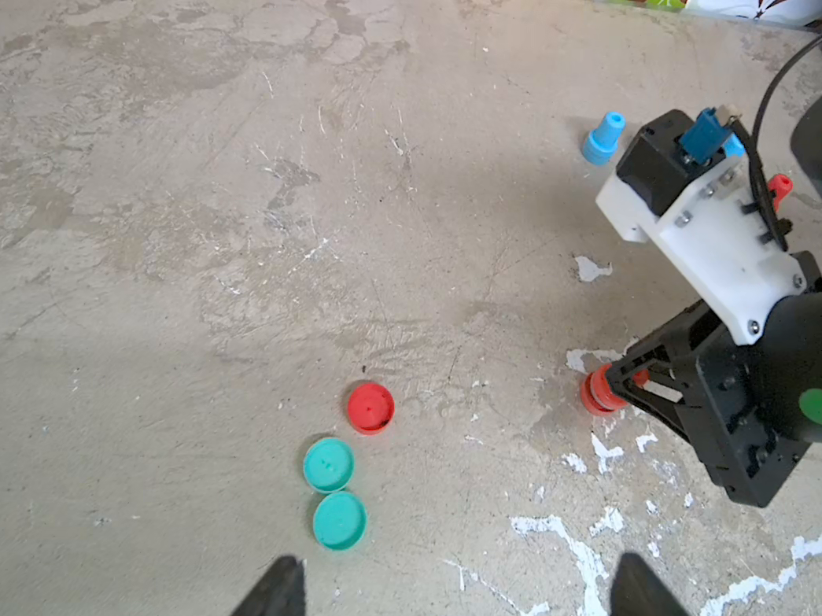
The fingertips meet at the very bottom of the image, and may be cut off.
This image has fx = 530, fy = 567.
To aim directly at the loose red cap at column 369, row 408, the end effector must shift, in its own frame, down.
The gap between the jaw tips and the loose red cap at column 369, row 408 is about 21 cm.
